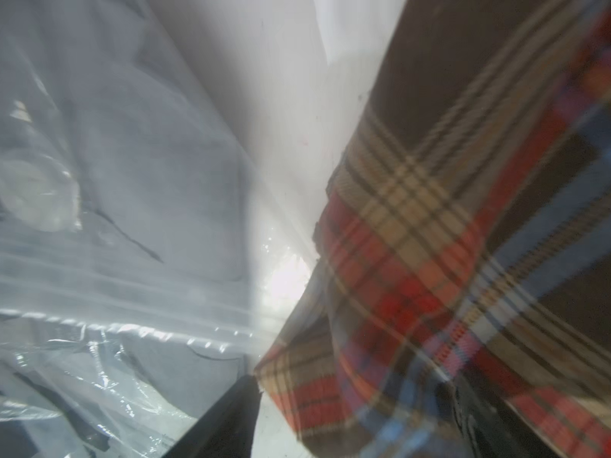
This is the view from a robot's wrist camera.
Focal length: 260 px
- farther of the surface at (500,422) and the surface at (271,122): The surface at (271,122).
- distance camera to the surface at (244,372): 202 mm.
- nearer item, the surface at (278,133) vs the surface at (451,379): The surface at (451,379).
- the surface at (224,391) depth: 211 mm.
- viewer distance to the surface at (191,419): 230 mm.
- the surface at (244,372) → the surface at (224,391) length: 27 mm.
